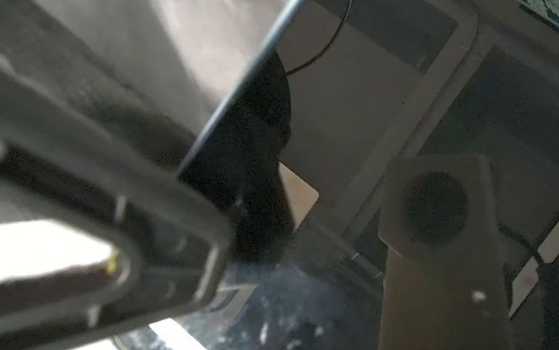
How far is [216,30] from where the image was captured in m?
0.105

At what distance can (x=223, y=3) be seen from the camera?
0.342ft

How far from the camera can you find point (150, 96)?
0.111 metres

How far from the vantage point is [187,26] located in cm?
10.7

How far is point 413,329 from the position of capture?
0.287 feet
